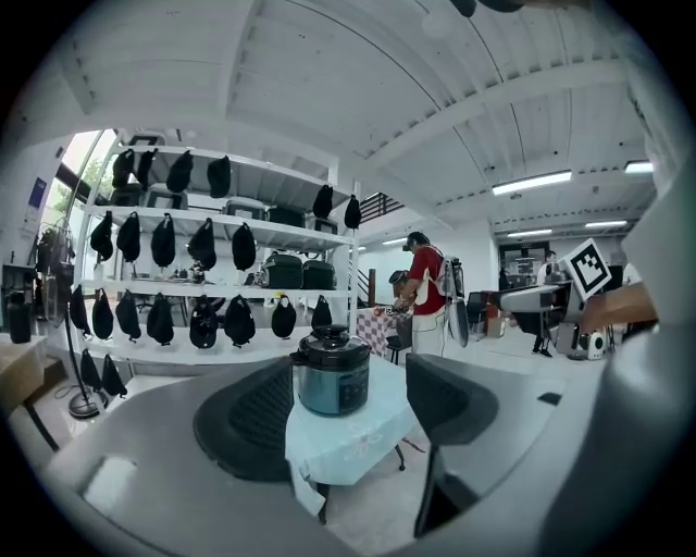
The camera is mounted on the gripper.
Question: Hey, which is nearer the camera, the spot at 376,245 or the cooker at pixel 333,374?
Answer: the cooker at pixel 333,374

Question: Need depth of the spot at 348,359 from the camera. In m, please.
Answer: about 0.458 m

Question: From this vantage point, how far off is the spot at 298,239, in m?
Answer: about 1.324 m

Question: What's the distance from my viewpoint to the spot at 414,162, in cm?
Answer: about 212.1 cm

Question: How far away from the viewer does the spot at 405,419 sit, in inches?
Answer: about 18.9 in

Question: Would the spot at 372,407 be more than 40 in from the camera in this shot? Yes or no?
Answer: no

